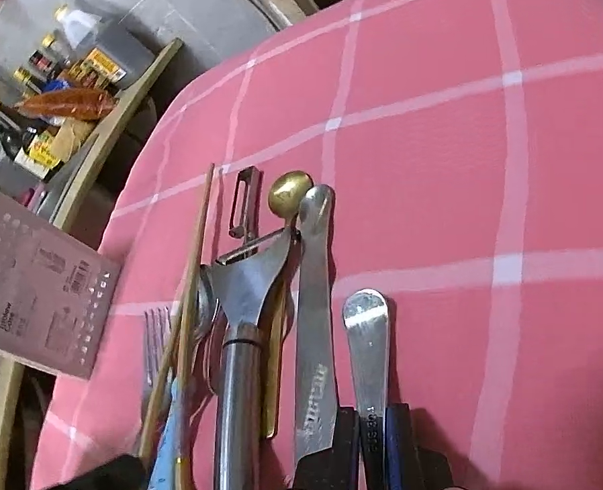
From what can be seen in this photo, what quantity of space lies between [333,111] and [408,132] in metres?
0.06

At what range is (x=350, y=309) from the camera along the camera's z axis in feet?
0.48

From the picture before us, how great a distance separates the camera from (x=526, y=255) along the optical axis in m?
0.11

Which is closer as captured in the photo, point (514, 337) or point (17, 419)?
point (514, 337)

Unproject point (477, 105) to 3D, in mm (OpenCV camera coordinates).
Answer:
(76, -66, 167)

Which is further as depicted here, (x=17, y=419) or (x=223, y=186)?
(x=17, y=419)

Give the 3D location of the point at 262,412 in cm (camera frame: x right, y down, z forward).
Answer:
(-1.7, 6.5, 15.2)

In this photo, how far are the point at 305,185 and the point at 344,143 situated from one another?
0.098 feet

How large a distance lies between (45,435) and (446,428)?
0.37m

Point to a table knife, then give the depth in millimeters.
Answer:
[313,331], 157 millimeters

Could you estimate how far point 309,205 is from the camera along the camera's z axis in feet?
0.68

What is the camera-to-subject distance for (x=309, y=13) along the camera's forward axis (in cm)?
69.3

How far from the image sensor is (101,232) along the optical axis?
28.61 inches

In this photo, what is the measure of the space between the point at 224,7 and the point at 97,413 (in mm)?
708

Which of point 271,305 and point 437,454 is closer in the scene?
point 437,454

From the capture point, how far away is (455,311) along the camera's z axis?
0.12 meters

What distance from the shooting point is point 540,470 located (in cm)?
8.1

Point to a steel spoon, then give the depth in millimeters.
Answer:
[371,358], 129 millimeters

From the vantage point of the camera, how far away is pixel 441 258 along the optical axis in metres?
0.14
